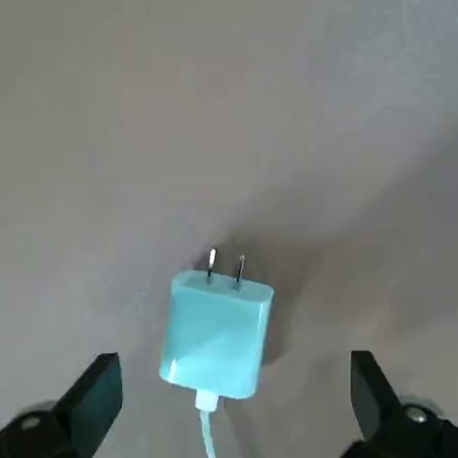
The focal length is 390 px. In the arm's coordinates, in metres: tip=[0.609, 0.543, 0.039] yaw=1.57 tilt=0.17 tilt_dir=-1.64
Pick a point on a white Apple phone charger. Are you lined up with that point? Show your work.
White Apple phone charger: at (215, 334)
Where the gripper would land: (239, 352)
Offset right in the image ≈ -0.010 m
Offset up in the image ≈ 0.007 m
Image right, in the arm's axes = (cos(yaw), sin(yaw)) = (cos(1.57), sin(1.57)) = (0.001, 1.000)
Image up, in the arm's axes = (-sin(yaw), cos(yaw)) = (-1.000, 0.001)
Move = offset right * image right + offset up * image up = -0.010 * (0.001, 1.000) + 0.007 * (-1.000, 0.001) = (-0.007, -0.010) m
Target = tip + move = (0.609, 0.543) + (-0.007, -0.010) = (0.602, 0.533) m
Length of the move = sqrt((-0.007)^2 + (-0.010)^2) = 0.012 m
Lined up (within 0.02 m)? 0.012 < 0.02, so yes
